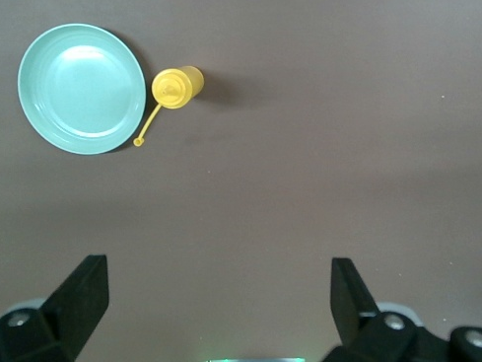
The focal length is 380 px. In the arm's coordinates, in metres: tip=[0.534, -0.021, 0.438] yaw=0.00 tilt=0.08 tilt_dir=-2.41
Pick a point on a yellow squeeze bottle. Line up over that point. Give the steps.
Yellow squeeze bottle: pixel (176, 86)
Spot straight below the gripper: (254, 118)
Gap right in the picture: about -0.084 m
Gap up in the picture: about 0.060 m
Picture right, in the arm's axes = (cos(yaw), sin(yaw)) = (cos(0.00), sin(0.00)) = (1.000, 0.000)
Picture up, in the arm's axes = (-sin(yaw), cos(yaw)) = (0.000, 1.000)
Move = gap right * picture right + gap up * picture up = -0.084 * (1.000, 0.000) + 0.060 * (0.000, 1.000) = (-0.084, 0.060) m
Target = tip + move = (0.534, -0.021) + (-0.084, 0.060) = (0.450, 0.039) m
Length of the move = sqrt((-0.084)^2 + 0.060^2) = 0.103 m
Lined up to begin with (within 0.02 m)? 0.103 >= 0.02, so no
